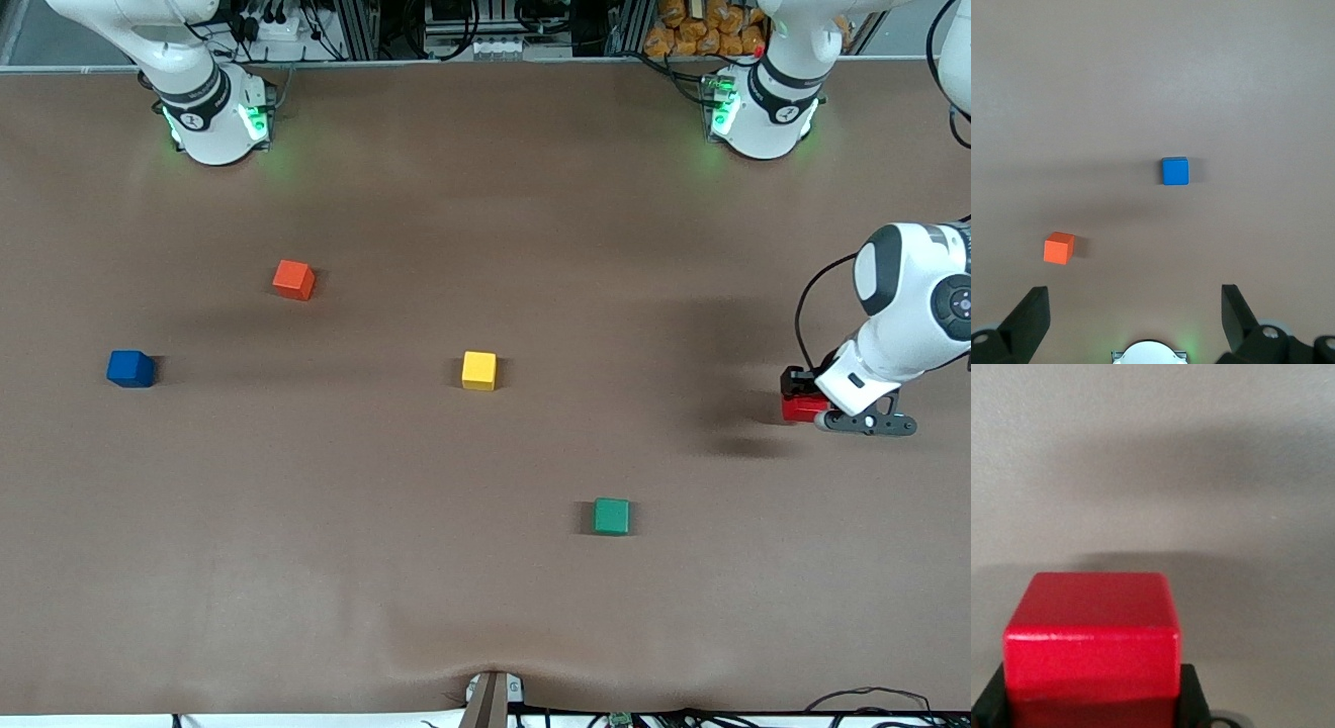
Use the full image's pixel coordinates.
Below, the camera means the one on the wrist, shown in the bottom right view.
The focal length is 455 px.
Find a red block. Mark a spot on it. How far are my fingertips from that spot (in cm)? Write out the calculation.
Where the fingertips would meet: at (1097, 705), depth ≈ 16.4 cm
Red block: at (1092, 646), depth ≈ 13.2 cm
Ahead = object depth - fingertip depth = 13.2 - 16.4 = -3.2 cm
Right of the fingertips ≈ 0.1 cm
Down from the fingertips ≈ -3.0 cm
Total distance = √(ahead² + right² + down²) = √((-3.2)² + 0.1² + (-3.0)²) = 4.4 cm
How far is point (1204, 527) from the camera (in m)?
0.215
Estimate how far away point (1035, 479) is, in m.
0.209
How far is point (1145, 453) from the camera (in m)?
0.208
